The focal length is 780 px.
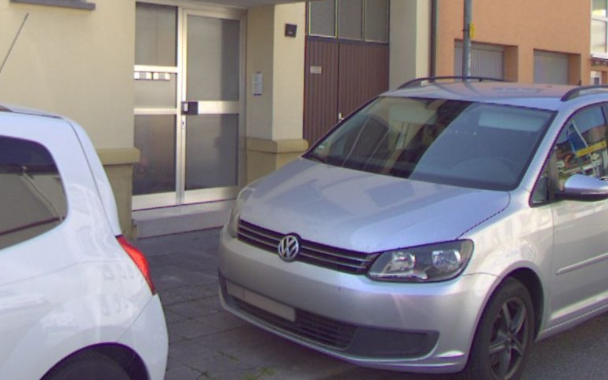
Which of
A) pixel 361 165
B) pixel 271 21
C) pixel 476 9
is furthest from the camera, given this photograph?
pixel 476 9

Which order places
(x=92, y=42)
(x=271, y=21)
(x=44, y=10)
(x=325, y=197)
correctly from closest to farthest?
(x=325, y=197) → (x=44, y=10) → (x=92, y=42) → (x=271, y=21)

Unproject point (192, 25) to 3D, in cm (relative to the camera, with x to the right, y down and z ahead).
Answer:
(-141, -204, 993)

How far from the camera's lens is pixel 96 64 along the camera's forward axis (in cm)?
698

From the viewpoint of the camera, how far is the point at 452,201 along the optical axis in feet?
14.8

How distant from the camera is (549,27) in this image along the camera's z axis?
1537 centimetres

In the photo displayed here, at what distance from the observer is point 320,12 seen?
10.5 meters

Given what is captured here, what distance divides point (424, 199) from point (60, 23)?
3762 mm

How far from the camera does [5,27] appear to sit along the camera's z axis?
6.16m

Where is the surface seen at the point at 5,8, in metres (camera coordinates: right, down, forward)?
(-2.47, -1.46, 6.13)

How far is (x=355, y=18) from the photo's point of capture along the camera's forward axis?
40.0 ft

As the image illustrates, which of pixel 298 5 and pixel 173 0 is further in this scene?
pixel 298 5

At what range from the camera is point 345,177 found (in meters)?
4.90

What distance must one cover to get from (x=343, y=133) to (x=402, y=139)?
0.86 m

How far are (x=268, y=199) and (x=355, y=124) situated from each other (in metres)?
1.31

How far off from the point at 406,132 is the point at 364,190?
1.94m

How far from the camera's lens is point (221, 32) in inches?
381

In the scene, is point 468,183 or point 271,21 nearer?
point 468,183

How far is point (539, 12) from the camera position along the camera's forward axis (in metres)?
15.0

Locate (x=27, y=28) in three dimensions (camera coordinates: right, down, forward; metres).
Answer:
(-2.36, -1.32, 6.34)

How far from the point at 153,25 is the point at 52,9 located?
12.7 feet

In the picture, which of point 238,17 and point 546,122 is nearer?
point 546,122

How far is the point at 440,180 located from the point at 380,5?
770cm
